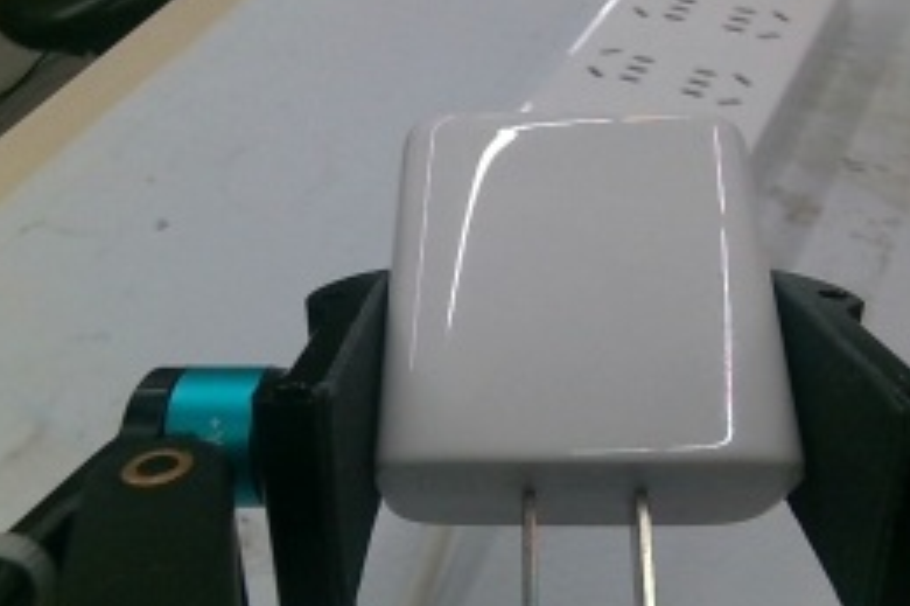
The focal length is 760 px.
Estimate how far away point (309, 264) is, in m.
0.30
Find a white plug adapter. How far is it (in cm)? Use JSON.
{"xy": [586, 390], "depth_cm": 9.2}
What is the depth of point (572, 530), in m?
0.22
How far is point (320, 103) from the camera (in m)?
0.36
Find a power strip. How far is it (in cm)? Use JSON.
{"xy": [705, 36], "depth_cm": 29.9}
